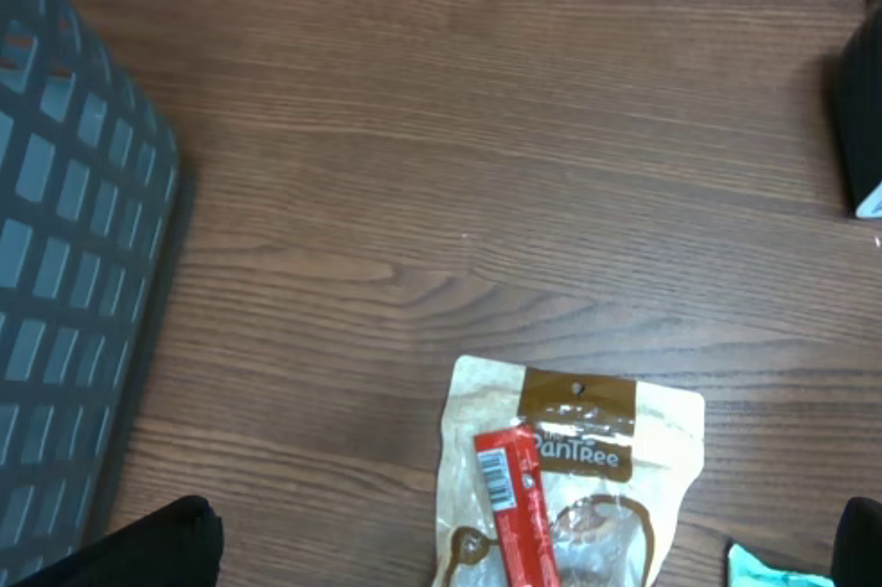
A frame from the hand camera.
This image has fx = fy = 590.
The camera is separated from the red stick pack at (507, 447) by 0.326 metres.
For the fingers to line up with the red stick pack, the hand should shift 0.007 metres to the left.
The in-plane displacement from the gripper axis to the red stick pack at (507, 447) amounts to 0.007 metres to the left and 0.133 metres down.
